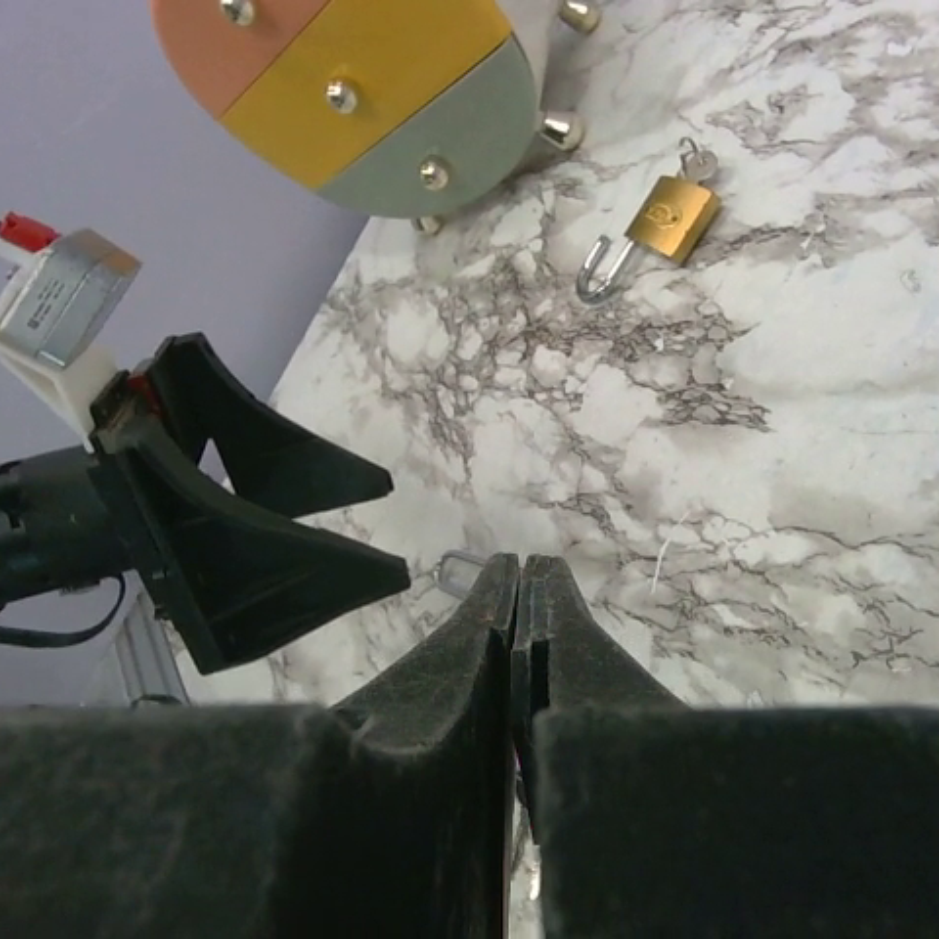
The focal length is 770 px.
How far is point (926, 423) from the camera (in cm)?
28.7
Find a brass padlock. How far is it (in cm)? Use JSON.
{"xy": [677, 214], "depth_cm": 40.7}
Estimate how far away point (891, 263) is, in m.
0.33
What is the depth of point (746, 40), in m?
0.45
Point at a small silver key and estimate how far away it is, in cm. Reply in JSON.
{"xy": [699, 165], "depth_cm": 42.1}
